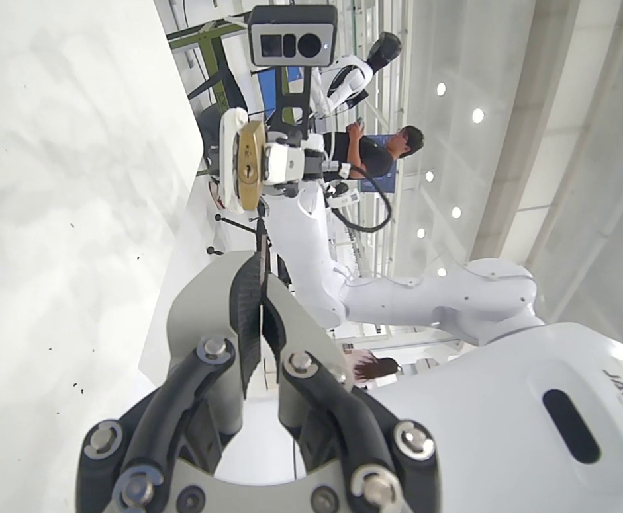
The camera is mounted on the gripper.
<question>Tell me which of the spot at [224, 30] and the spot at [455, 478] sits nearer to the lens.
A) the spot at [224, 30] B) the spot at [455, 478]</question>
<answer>B</answer>
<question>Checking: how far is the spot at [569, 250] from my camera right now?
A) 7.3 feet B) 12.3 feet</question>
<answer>B</answer>
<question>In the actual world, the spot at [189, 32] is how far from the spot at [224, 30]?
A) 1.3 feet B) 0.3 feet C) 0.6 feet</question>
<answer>C</answer>
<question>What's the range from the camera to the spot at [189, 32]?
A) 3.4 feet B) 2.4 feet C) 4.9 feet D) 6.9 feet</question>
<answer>C</answer>
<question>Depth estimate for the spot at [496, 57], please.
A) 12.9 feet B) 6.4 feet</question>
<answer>A</answer>
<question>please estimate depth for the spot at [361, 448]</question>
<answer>0.2 feet</answer>
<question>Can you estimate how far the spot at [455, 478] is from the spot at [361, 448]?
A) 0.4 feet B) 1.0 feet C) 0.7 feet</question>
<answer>B</answer>
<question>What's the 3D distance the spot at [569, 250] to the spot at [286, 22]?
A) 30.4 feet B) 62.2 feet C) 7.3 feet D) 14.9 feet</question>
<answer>D</answer>
